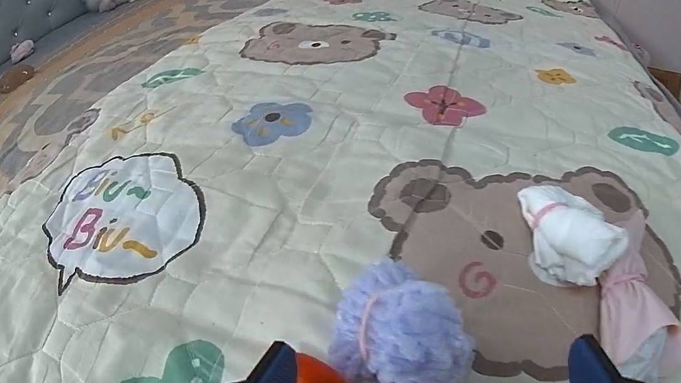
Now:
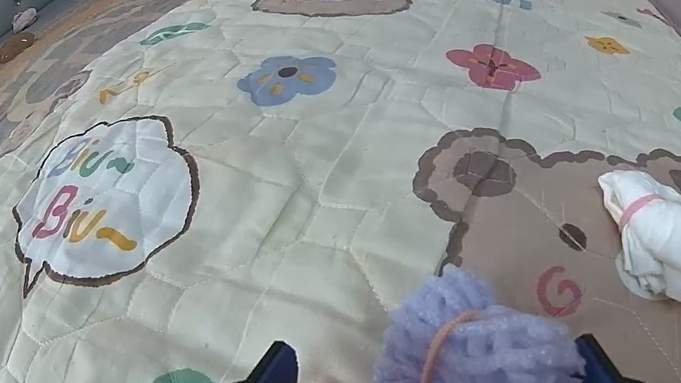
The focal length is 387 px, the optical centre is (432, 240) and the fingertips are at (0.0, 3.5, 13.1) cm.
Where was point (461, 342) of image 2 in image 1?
[384, 302]
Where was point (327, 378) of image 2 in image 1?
[301, 341]
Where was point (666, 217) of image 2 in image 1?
[565, 218]
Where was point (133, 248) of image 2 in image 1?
[154, 256]
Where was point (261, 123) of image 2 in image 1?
[253, 160]
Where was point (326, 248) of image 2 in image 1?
[302, 253]
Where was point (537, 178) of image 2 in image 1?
[469, 197]
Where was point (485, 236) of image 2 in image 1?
[421, 241]
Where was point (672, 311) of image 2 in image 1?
[579, 295]
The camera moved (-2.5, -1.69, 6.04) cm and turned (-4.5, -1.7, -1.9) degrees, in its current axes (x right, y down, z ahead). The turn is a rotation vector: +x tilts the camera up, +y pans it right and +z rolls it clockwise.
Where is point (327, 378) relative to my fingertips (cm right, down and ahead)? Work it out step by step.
In image 1: (301, 341)
Lens distortion: small
Corrected for the turn = (301, 341) rotated by (4.5, 1.7, 1.9) degrees = (313, 304)
Disparity in y = 304 - 378 = -74 px
Pixels from centre = 304 - 240 = 64 px
Depth = (focal length · move down - pixels from centre · move ahead) / disparity = (387 · (-1.69) - 64 · 6.04) / (-74) = (-654.03 - 386.56) / (-74) = -1040.59 / (-74) = 14.1 cm
Right of the camera ≈ -4.1 cm
Down from the camera ≈ 5.4 cm
From the fingertips = (right, down, depth) - fingertips = (-4.1, 5.4, 14.1) - (0.0, 3.5, 13.1) = (-4.1, 1.9, 1.0) cm
Is that point where the fingertips would close? no
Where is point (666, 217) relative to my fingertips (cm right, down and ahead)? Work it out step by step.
In image 1: (565, 218)
Lens distortion: too large to triangulate
Depth by eye ≈ 16.3 cm
Right of the camera ≈ 11.4 cm
Down from the camera ≈ -1.1 cm
From the fingertips = (right, down, depth) - fingertips = (11.4, -1.1, 16.3) - (0.0, 3.5, 13.1) = (11.4, -4.6, 3.2) cm
Is that point where the fingertips would close? no
